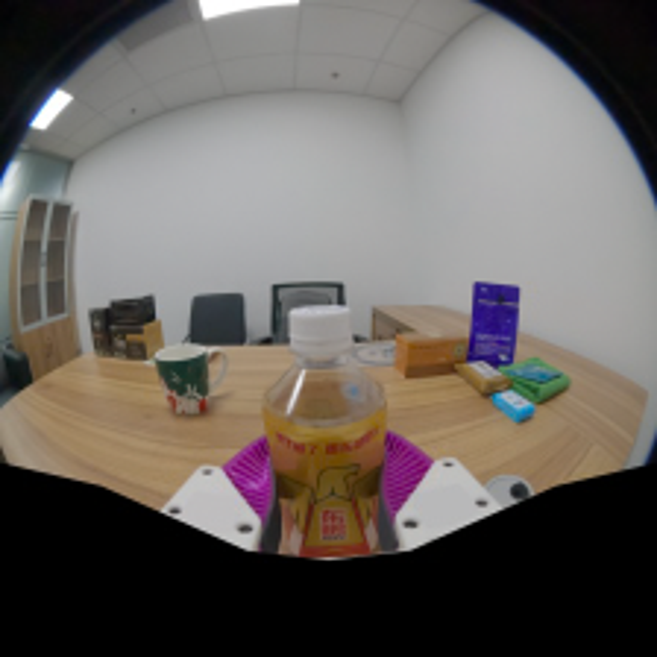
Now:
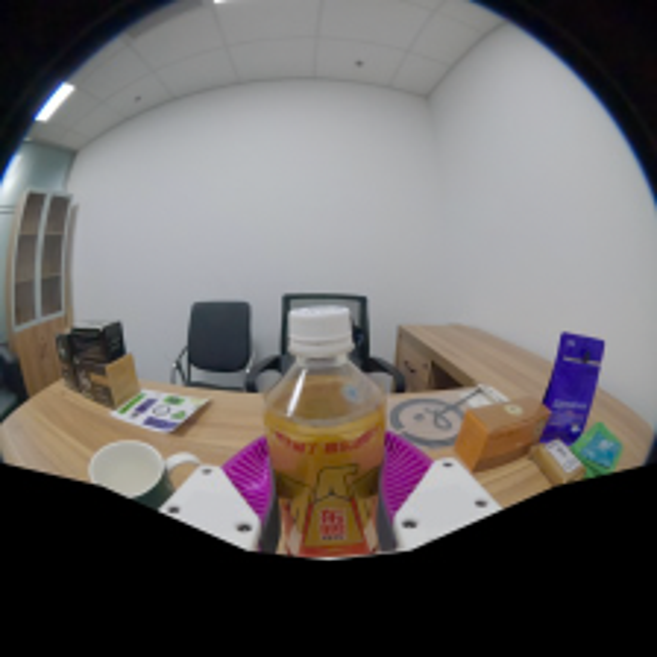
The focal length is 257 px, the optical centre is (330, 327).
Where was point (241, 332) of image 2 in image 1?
[237, 319]
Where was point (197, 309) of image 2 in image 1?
[197, 302]
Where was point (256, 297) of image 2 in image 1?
[249, 289]
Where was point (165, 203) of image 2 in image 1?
[164, 210]
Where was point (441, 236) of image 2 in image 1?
[411, 228]
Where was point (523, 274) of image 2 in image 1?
[478, 254]
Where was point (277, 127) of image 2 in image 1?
[261, 138]
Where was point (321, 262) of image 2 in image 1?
[304, 256]
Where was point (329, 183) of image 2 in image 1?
[309, 187]
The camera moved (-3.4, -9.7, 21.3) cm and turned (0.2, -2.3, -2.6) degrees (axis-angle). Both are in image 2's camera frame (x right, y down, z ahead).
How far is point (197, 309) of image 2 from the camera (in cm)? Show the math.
In image 1: (197, 302)
Lens distortion: too large to triangulate
Depth ≈ 136.0 cm
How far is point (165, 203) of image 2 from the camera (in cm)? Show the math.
In image 1: (164, 210)
Lens distortion: too large to triangulate
Depth ≈ 134.7 cm
